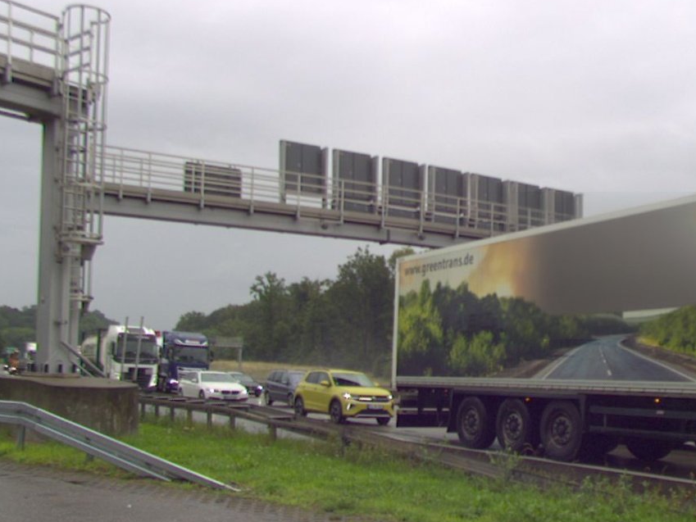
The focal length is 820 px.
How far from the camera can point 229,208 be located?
24.9 m

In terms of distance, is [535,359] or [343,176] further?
[343,176]

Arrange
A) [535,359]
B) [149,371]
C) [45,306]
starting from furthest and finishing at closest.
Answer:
[149,371] > [45,306] > [535,359]

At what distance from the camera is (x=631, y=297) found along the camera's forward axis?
12201 mm

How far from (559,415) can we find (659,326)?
8.70 ft

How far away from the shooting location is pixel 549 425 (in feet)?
44.4

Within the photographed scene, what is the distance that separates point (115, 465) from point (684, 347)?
310 inches

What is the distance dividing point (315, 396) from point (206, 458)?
13.3 m

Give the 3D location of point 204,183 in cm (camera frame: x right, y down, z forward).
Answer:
(-408, -216, 2455)

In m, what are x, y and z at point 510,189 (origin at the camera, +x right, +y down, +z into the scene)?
(6.28, -2.65, 31.19)

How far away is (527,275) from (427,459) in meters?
5.26

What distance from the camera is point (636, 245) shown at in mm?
12248

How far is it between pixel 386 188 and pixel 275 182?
12.8ft

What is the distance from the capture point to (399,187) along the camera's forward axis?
2907 cm

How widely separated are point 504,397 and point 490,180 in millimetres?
16705

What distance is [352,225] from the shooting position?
26.9m

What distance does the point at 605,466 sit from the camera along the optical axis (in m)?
12.6

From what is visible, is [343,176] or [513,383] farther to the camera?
[343,176]

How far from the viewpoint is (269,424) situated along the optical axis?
1480 centimetres

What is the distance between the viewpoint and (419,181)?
1157 inches

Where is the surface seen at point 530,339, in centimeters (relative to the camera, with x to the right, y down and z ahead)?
(326, 134, 1421)

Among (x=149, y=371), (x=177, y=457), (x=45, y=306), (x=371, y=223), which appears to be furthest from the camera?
(x=149, y=371)

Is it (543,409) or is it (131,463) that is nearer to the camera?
(131,463)
